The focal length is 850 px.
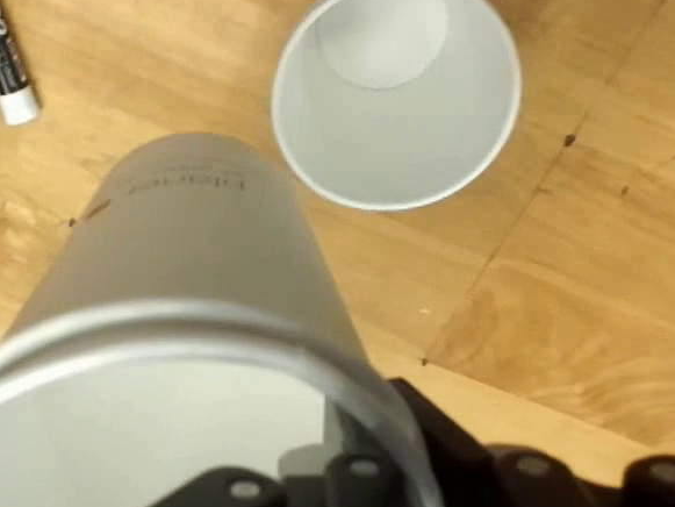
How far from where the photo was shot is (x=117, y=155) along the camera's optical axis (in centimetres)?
45.7

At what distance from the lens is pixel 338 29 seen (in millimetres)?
411

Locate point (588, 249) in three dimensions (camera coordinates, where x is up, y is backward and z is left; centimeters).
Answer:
(0.1, -48.8, -13.5)

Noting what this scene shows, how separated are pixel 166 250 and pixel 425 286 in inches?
14.18

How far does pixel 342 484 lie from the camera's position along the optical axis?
0.12 meters

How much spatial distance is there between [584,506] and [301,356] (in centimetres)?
4.4

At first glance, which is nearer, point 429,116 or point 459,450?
point 459,450

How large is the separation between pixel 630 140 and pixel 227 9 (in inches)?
8.35

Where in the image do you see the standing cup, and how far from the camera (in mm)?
[408, 113], 396 mm

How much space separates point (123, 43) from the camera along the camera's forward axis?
0.43m

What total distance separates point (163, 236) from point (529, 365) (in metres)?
0.40

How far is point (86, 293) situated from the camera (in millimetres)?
133

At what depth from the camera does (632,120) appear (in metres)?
0.45

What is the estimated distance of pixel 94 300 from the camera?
12.9 cm

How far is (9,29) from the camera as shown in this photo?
423 millimetres

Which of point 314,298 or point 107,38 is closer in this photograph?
point 314,298

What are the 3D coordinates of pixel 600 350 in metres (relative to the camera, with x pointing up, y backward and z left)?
(-0.058, -0.521, -0.152)

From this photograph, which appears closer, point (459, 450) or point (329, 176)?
point (459, 450)
